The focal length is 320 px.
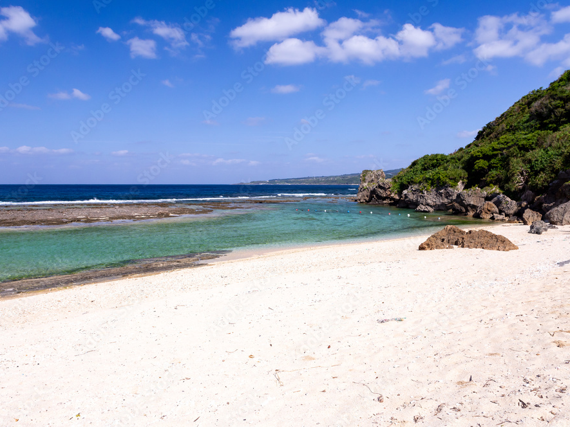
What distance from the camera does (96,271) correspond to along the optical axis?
1352cm

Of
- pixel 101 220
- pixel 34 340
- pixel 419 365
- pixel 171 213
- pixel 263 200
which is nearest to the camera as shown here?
pixel 419 365

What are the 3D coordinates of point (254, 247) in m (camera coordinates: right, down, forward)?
(-1.86, 2.05, 18.71)

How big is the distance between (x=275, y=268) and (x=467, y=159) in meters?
37.8

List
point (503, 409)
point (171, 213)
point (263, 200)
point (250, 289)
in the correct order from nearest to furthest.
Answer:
point (503, 409) → point (250, 289) → point (171, 213) → point (263, 200)

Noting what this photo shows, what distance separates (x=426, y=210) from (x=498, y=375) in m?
41.3

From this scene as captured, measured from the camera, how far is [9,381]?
4921mm

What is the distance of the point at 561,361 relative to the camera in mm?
3834

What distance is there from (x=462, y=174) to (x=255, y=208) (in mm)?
28294

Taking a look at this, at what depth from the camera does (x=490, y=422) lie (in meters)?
3.06

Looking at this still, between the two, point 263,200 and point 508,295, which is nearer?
point 508,295

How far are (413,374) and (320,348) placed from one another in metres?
1.56

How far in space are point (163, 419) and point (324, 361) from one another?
92.9 inches

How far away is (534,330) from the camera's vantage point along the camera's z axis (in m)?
4.78

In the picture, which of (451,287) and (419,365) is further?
(451,287)

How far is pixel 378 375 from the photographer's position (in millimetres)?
4317

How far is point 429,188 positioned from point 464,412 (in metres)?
42.8

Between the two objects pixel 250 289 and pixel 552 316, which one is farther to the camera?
pixel 250 289

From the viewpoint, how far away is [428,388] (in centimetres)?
385

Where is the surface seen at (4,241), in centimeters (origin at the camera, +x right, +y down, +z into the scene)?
(-1773, 177, 1952)

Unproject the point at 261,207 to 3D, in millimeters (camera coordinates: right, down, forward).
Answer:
(-3837, -994, 51390)

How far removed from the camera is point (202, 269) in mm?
13324

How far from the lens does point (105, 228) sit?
25859 millimetres
